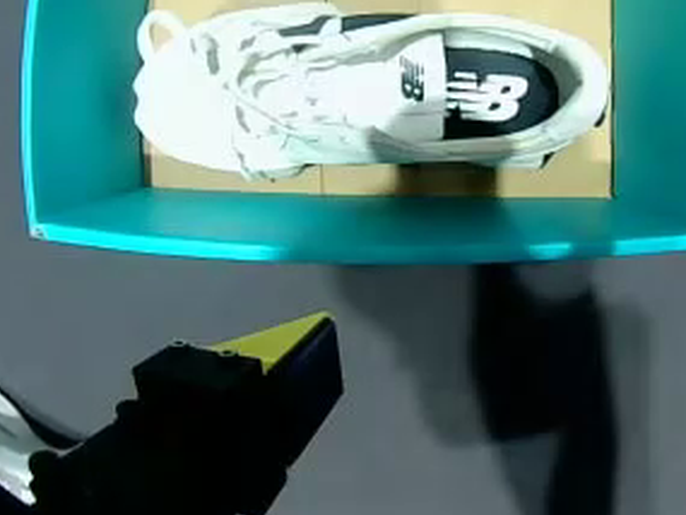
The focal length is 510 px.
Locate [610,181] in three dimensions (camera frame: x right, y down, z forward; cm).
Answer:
(19.3, -5.2, 33.2)

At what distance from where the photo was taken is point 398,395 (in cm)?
39.6

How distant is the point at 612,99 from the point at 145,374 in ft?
1.151

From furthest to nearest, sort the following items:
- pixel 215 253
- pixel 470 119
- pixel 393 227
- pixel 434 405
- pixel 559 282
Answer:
1. pixel 434 405
2. pixel 559 282
3. pixel 470 119
4. pixel 393 227
5. pixel 215 253

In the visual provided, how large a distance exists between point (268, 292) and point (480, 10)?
0.840 ft

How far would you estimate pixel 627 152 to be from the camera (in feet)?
0.988

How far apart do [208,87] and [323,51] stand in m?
0.076

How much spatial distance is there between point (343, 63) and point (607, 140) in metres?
0.208

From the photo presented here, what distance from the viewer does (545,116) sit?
0.279m

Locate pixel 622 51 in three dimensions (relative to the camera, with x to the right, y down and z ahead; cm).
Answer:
(18.8, -13.9, 29.0)

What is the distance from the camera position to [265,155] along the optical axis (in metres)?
0.278

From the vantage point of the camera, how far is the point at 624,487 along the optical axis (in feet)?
1.330

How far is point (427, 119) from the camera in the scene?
9.40 inches

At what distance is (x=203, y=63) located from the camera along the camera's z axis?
27.4 centimetres

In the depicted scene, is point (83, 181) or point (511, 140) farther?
point (83, 181)

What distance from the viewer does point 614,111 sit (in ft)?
1.033

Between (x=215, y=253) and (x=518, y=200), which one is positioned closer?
(x=215, y=253)

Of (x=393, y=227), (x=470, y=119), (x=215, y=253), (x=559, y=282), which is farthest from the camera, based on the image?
(x=559, y=282)

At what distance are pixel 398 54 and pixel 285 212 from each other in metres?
0.113

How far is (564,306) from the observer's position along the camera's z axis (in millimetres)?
363

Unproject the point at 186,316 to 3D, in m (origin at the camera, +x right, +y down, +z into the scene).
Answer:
(-0.129, 0.051, 0.401)

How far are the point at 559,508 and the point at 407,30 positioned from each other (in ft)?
1.420

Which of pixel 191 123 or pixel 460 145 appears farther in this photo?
pixel 191 123
